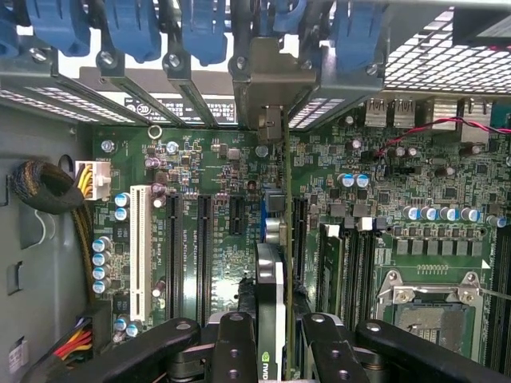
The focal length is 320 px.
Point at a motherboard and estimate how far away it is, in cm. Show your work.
Position in the image: (396, 227)
Edge pixels: (95, 207), (496, 245)
Span in the image = sqrt((496 - 95)**2 + (245 - 207)**2) = 403 px
Actual span ~ 27.4 cm
Distance from the camera = focal length * actual span / span in the image = 320 * 27.4 / 403 = 21.8 cm
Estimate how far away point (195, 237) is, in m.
0.209
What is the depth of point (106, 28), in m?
0.091
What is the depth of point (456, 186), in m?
0.212
